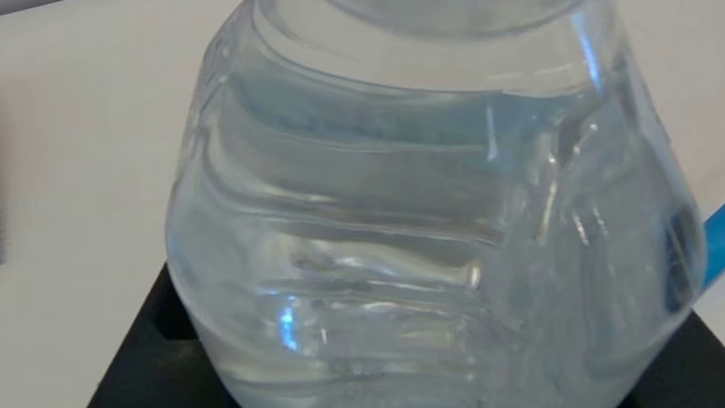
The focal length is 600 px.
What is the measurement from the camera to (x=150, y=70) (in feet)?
0.928

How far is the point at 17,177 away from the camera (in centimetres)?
23.7

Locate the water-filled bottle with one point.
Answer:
(432,234)

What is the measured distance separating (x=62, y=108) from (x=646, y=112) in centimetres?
26.0

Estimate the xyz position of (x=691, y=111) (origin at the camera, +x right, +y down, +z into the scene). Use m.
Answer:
(0.145, -0.041, 0.266)

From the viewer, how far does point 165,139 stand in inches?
9.94

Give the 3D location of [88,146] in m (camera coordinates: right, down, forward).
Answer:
(-0.115, -0.024, 0.249)

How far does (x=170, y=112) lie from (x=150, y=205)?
0.054 meters

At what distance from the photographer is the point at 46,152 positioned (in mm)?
247

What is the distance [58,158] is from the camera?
24.4cm

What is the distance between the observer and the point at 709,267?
20.6 centimetres

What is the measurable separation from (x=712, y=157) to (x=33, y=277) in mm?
265

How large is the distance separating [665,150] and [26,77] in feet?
0.948

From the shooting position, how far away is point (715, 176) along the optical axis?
0.241 m

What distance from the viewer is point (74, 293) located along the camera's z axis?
0.667 ft

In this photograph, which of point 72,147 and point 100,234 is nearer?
point 100,234
